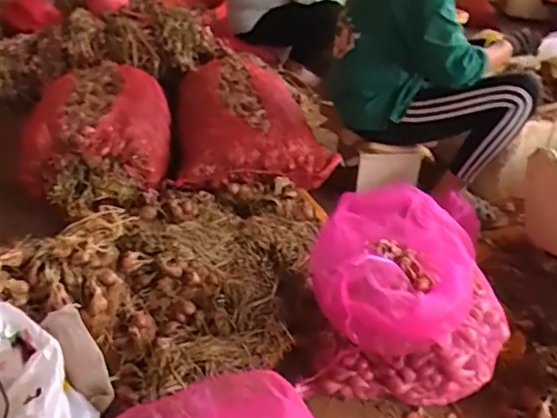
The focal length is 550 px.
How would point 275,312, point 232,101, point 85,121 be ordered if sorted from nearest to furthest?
point 275,312
point 85,121
point 232,101

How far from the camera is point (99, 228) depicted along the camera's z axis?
118.9 centimetres

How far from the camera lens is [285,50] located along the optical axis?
2576 millimetres

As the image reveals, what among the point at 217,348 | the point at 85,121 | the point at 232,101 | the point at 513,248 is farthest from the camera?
the point at 232,101

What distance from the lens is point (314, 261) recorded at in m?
1.181

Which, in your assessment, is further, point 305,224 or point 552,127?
point 552,127

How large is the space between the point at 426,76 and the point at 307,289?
0.730m

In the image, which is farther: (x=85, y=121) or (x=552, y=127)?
(x=552, y=127)

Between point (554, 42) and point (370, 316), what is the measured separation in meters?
1.307

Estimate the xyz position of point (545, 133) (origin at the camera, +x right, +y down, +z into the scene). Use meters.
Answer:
(0.792, -0.224, 1.638)

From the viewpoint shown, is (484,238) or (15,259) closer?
(15,259)

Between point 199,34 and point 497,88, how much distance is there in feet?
3.588

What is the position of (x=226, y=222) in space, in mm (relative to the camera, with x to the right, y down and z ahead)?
(-125, 33, 1321)

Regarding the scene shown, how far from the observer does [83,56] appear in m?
1.901

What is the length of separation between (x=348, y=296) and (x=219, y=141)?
0.706 meters

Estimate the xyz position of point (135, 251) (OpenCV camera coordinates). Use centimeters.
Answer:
(-28.7, 8.6, 111.2)

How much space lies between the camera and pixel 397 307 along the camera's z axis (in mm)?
919

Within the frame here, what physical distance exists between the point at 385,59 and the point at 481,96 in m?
0.276

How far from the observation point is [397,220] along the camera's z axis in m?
1.144

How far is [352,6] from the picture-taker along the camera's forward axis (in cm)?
155.4

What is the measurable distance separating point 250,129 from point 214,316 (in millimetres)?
641

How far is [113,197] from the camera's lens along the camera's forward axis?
131.7 centimetres

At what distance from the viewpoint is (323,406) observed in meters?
1.055
